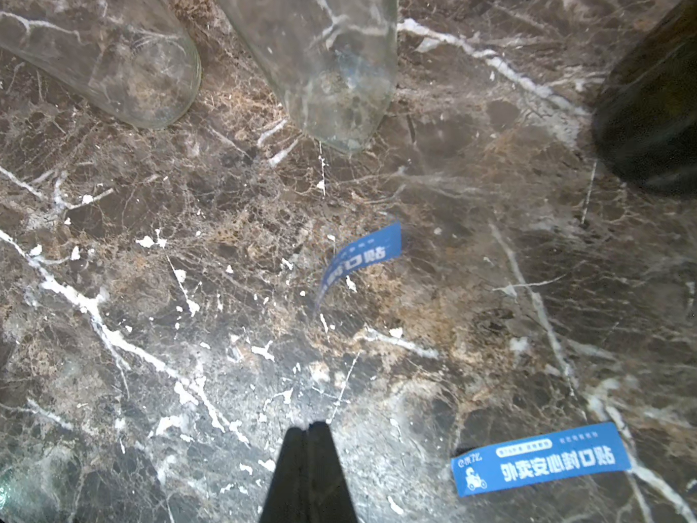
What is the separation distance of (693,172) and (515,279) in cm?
7.7

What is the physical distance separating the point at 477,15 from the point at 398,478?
0.25 metres

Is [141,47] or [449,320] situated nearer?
[449,320]

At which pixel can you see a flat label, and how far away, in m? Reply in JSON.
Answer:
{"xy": [541, 459], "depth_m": 0.187}

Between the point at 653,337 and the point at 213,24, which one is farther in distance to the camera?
the point at 213,24

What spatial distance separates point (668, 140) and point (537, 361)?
0.11m

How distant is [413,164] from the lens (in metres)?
0.20

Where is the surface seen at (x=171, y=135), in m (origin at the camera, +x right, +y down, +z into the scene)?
(-0.127, -0.084, 0.227)

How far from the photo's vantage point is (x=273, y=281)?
0.690 feet

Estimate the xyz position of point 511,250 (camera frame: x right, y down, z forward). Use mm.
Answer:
(85, -6, 195)

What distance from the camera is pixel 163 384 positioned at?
8.50 inches

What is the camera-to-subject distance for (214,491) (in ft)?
0.68

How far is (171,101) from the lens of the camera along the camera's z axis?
228 millimetres

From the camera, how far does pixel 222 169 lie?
0.22 m

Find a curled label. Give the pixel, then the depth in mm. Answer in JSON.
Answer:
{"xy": [358, 257], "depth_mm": 203}

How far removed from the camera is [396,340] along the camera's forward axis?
199mm

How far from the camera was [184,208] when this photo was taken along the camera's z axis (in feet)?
0.73

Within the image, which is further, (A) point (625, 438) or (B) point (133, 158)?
(B) point (133, 158)

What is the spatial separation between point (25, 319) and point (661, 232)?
0.41 metres
